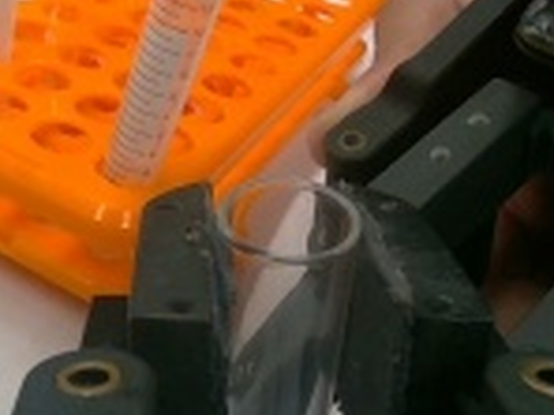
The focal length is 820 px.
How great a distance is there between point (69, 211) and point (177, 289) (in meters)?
0.140

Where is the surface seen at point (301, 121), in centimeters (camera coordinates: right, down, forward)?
(0.9, -3.4, 32.8)

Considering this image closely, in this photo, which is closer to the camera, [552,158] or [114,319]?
[114,319]

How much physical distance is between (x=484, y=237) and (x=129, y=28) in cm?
17.0

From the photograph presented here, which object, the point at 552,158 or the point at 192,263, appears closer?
the point at 192,263

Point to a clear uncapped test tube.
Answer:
[271, 357]

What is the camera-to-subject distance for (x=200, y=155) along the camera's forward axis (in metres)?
0.243

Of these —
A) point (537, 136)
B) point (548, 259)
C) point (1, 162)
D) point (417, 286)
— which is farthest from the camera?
point (1, 162)

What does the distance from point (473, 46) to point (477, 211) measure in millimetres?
31

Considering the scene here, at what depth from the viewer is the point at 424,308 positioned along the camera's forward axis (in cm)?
8.2

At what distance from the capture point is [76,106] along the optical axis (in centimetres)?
24.9

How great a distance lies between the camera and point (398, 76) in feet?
0.525

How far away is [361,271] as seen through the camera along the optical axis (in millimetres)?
92

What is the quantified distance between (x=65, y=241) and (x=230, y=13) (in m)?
0.137

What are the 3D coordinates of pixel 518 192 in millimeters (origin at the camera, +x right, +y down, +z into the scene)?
(51, -3, 180)

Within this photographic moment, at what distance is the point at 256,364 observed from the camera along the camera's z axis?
9.1 cm

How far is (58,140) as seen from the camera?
0.783 ft

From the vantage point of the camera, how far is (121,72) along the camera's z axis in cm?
27.0
